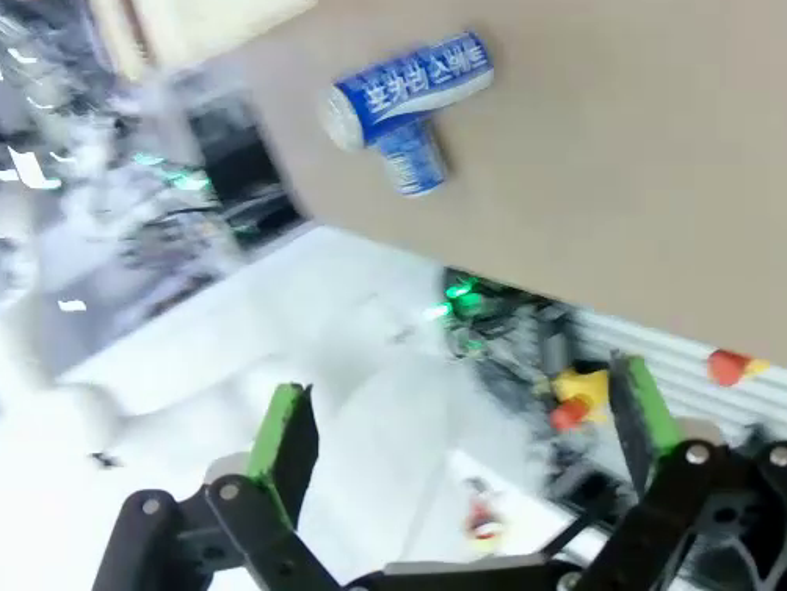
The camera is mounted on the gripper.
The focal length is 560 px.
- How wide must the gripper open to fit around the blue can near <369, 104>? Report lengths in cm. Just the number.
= 4.5
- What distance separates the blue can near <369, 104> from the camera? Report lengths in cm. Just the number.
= 38.2
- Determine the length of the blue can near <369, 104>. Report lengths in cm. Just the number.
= 14.0
